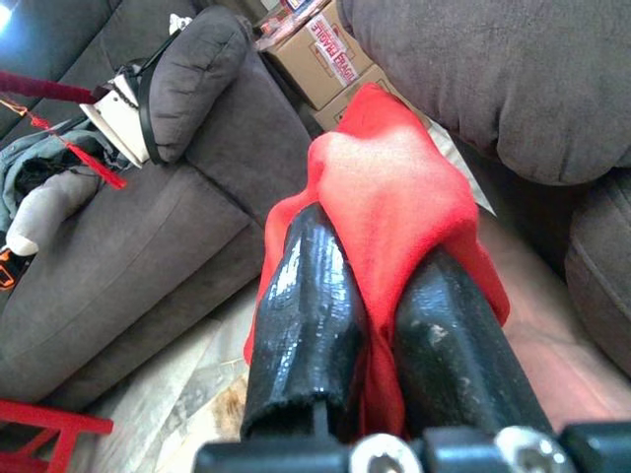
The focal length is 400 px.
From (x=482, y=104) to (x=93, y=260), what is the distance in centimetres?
90.7

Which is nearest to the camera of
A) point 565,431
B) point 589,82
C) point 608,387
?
point 565,431

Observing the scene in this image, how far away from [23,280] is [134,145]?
0.470 metres

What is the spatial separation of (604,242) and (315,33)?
84.0 centimetres

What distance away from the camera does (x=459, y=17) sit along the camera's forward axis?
0.193 m

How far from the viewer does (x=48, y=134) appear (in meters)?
1.047

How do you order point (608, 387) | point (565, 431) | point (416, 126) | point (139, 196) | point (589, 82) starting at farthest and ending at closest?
point (139, 196) > point (608, 387) > point (589, 82) > point (416, 126) > point (565, 431)

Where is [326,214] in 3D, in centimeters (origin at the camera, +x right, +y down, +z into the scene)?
(0.3, -0.2, 6.7)

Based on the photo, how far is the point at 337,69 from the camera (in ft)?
3.098

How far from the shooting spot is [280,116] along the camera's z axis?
2.618ft

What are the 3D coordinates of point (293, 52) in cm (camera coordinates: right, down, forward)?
(-3.9, -40.7, 91.4)

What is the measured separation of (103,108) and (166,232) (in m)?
0.310

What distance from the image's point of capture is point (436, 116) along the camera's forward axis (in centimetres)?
22.8

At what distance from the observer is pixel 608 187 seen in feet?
0.672

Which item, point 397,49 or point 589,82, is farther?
point 397,49

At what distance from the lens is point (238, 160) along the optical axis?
0.827m

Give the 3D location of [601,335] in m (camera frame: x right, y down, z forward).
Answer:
(0.201, 0.074, 0.267)

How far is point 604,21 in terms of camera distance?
0.556ft

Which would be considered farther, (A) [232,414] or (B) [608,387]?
(A) [232,414]

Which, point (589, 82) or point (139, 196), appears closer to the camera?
point (589, 82)

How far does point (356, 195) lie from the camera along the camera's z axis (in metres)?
0.065

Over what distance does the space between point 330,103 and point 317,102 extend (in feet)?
0.106

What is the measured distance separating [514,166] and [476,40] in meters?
0.069
